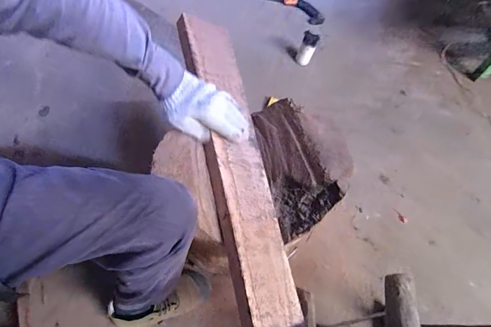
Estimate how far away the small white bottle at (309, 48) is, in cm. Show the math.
Endpoints: (313, 33), (299, 65)
Physical size ~ 13.1 cm
Size in the image = sqrt((313 - 299)**2 + (65 - 33)**2) = 35 px
Focal length ~ 300 px
Depth = focal length * physical size / size in the image = 300 * 13.1 / 35 = 112.3 cm
